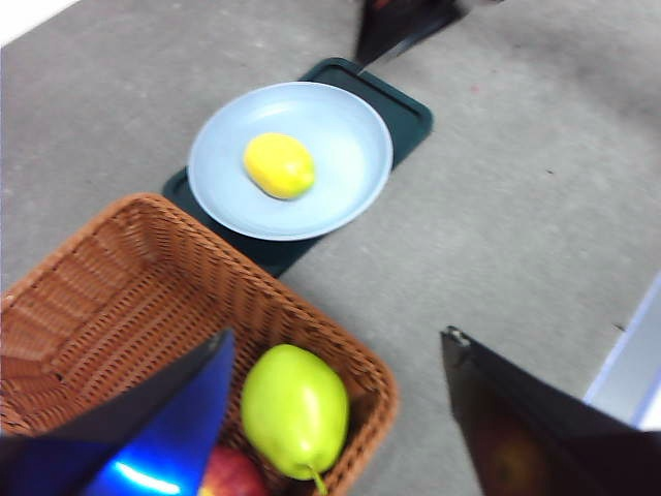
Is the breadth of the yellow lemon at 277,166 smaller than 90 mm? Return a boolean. True
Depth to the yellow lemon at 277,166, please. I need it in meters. 0.431
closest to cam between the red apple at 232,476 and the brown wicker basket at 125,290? red apple
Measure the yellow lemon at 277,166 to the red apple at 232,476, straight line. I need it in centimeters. 39.2
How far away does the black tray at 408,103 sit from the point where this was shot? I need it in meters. 0.518
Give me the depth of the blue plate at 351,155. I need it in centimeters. 48.8
